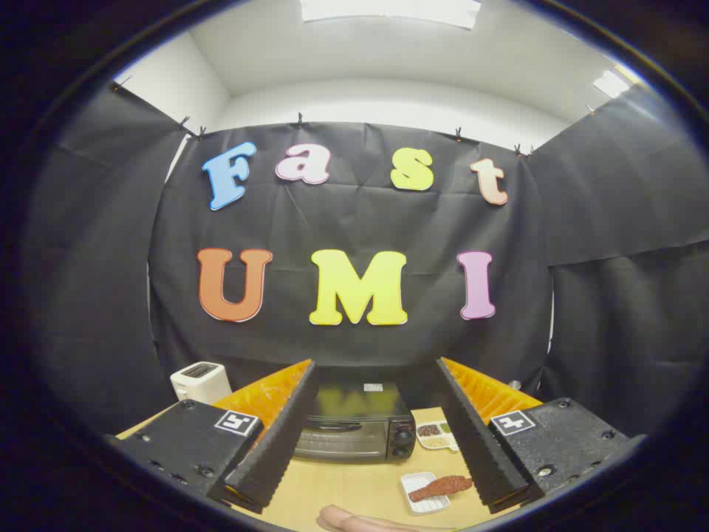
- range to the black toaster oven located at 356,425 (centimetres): 37.2
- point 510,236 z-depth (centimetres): 85.4
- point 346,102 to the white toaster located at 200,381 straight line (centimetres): 154.5
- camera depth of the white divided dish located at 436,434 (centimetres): 49.2
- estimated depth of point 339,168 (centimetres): 91.8
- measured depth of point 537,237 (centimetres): 84.2
